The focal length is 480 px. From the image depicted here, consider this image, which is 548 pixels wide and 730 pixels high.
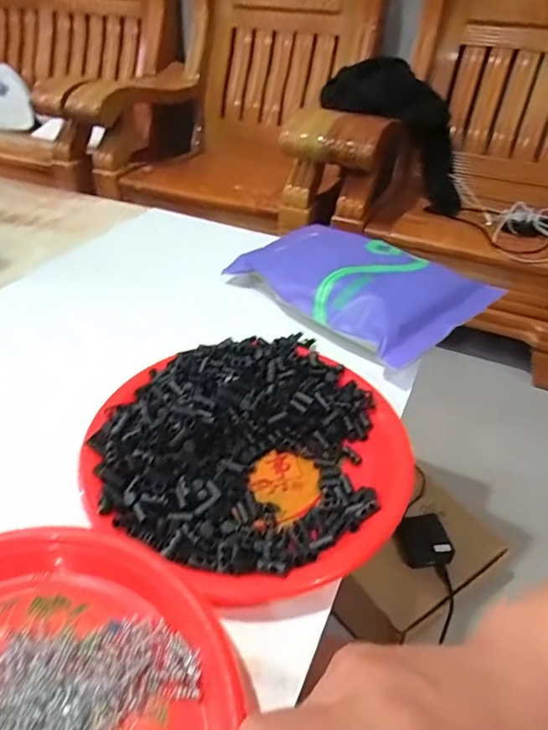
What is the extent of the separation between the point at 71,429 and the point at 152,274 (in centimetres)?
24.4

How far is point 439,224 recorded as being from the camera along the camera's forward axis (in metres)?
1.31

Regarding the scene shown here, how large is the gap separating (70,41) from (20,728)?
2.21m

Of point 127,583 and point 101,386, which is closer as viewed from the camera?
point 127,583

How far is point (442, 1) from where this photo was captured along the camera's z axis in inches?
54.16

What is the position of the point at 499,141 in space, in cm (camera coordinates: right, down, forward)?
(73.7, -73.2, 156.4)

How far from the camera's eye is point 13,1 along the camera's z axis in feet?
5.69

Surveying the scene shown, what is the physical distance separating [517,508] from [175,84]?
65.16 inches

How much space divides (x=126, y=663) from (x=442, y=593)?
24.57 inches

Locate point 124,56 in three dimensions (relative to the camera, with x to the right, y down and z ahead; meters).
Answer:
(-0.562, -1.161, 1.801)

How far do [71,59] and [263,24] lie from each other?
0.87m

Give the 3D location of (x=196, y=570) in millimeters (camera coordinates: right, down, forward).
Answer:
(-49, 131, 306)

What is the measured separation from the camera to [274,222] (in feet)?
4.32

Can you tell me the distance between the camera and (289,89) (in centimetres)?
168.9

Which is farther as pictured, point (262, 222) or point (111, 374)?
point (262, 222)

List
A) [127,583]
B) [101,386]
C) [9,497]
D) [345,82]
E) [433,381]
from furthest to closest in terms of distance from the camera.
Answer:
1. [433,381]
2. [345,82]
3. [101,386]
4. [9,497]
5. [127,583]

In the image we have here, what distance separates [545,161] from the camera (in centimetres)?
160.6

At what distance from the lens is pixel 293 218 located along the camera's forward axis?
1.29 m

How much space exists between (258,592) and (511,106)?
1.64 meters

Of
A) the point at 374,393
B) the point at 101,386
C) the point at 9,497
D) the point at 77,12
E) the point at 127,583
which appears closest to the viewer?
the point at 127,583

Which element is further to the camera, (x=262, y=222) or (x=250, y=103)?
(x=250, y=103)

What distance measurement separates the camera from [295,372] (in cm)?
42.8

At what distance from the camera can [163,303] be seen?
0.70 m
